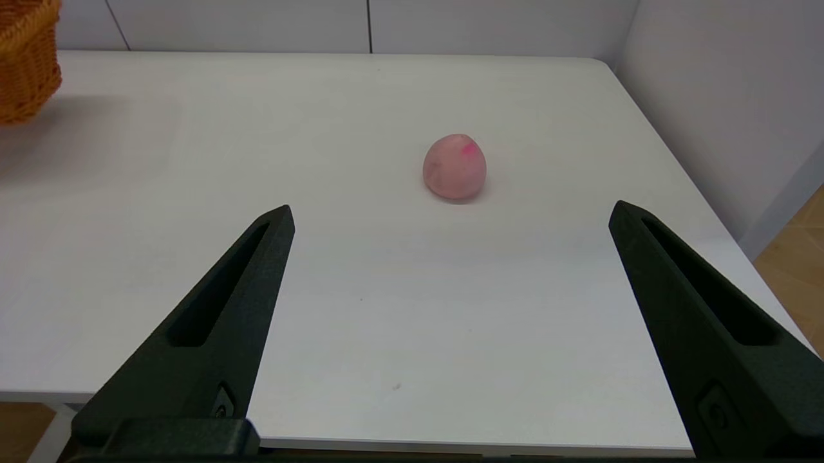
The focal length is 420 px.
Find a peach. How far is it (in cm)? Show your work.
Position in the image: (453, 165)
Edge pixels: (454, 134), (454, 200)
Span in pixels = 200 − 134 = 66 px
Physical span ≈ 6.2 cm
Depth = focal length × physical span ÷ span in pixels = 420 × 6.2 ÷ 66 = 39.5 cm
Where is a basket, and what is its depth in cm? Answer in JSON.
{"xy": [26, 58], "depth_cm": 42.5}
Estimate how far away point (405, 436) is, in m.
0.234
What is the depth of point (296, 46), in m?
0.661
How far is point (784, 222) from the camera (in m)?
0.356
